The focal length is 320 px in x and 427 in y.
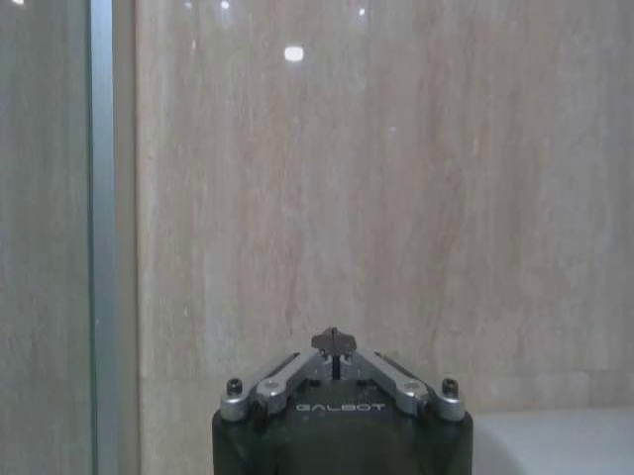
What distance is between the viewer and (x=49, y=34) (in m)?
0.365

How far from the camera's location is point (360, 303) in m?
0.370

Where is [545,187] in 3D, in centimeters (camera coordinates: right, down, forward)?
(28.1, -5.1, 39.8)

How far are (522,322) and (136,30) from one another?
52.1 cm

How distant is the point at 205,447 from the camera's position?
350mm

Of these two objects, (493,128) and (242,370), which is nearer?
(242,370)

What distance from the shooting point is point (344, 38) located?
1.255ft

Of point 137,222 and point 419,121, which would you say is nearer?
point 137,222

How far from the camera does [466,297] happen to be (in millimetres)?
384

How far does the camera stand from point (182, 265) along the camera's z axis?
1.163ft

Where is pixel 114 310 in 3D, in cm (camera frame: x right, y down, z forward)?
(-21.8, 5.4, 33.9)

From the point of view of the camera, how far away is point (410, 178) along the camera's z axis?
384 mm

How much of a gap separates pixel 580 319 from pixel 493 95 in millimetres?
233

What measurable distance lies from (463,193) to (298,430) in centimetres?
34.6

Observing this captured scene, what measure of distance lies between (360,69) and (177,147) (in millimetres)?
222

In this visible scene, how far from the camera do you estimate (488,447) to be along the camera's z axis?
1.014ft

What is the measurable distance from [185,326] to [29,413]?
0.235 m

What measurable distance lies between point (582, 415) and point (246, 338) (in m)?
0.356

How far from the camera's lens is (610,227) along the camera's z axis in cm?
40.0

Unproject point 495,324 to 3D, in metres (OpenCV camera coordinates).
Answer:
(0.211, 0.074, 0.385)

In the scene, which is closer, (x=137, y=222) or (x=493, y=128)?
(x=137, y=222)
